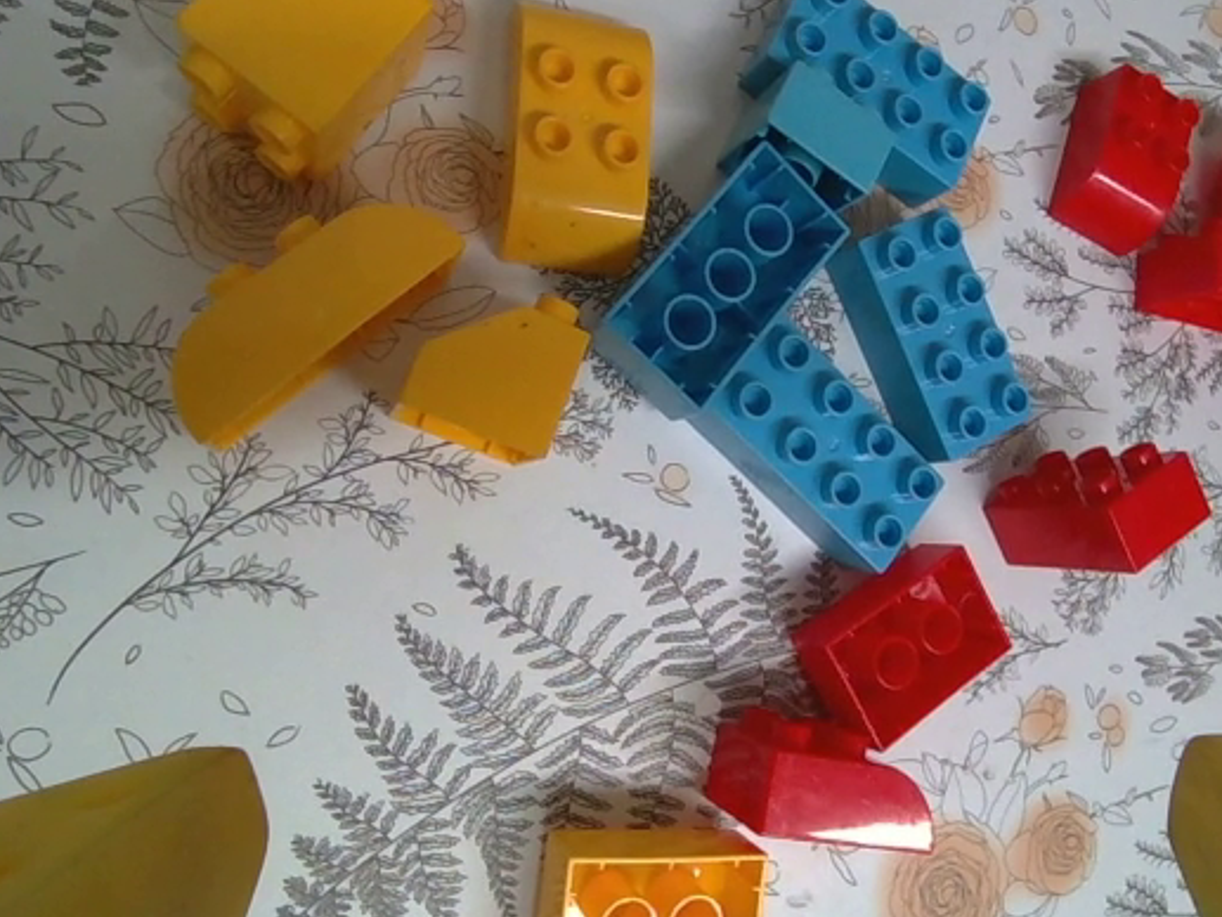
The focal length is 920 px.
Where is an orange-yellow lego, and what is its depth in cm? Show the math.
Location: (580, 166)
Edges: (571, 270), (588, 18)
Span in pixels = √((588 - 571)² + (270 - 18)²) = 253 px
True span ≈ 5.9 cm
Depth = focal length × true span / span in pixels = 920 × 5.9 / 253 = 21.5 cm
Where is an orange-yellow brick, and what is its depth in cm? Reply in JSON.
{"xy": [306, 36], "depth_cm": 18.0}
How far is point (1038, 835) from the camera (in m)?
0.269
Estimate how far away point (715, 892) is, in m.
0.212
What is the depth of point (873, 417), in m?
0.236
